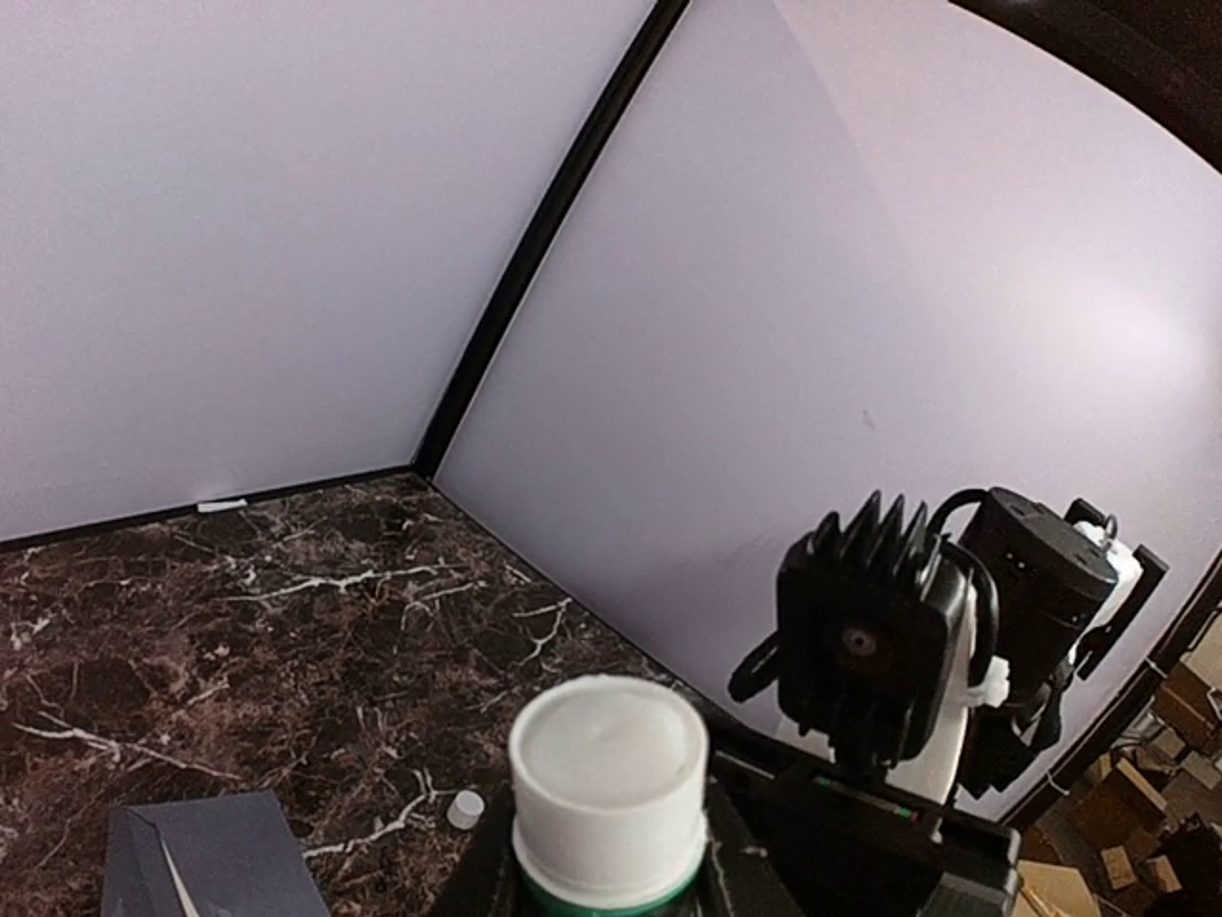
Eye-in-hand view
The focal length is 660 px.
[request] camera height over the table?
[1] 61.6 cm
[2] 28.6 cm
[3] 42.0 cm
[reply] 3
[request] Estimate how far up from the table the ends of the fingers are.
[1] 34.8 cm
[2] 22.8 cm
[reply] 1
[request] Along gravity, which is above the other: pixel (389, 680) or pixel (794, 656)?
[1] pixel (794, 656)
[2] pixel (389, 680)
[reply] 1
